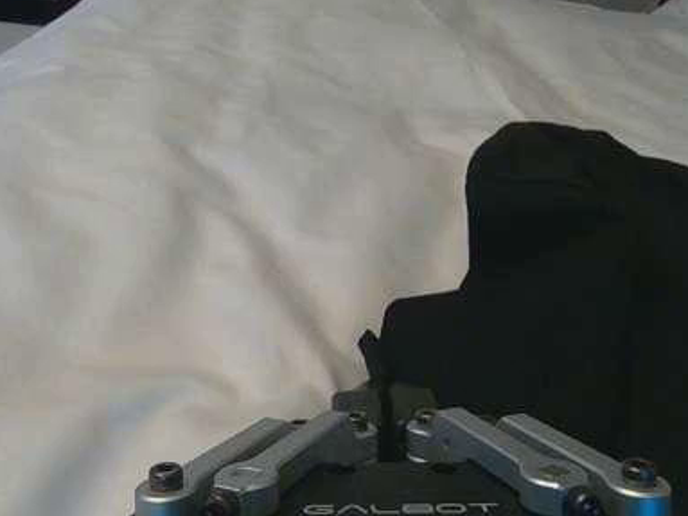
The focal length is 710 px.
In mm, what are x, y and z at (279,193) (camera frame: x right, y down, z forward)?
(-33, -33, 358)

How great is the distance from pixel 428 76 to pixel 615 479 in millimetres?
511

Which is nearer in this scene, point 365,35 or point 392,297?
point 392,297

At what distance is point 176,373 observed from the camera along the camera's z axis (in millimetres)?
237

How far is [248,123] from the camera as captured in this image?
43.3 cm

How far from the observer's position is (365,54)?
0.64 m

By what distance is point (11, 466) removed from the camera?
0.622 ft

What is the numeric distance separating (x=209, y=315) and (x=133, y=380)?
0.04 metres

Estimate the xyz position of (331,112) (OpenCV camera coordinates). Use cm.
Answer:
(-0.8, -10.0, 48.4)

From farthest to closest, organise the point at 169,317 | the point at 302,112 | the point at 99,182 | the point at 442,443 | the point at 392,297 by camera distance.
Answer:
the point at 302,112 > the point at 99,182 > the point at 392,297 > the point at 169,317 > the point at 442,443

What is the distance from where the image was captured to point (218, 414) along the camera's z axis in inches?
8.59

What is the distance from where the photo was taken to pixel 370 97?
1.783ft

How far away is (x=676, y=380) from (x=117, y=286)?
21.5 cm

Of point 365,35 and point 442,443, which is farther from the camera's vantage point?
point 365,35

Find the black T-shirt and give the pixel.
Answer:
[627, 319]

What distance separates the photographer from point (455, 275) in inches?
12.59

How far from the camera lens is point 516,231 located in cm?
32.7

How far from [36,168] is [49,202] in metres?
0.04
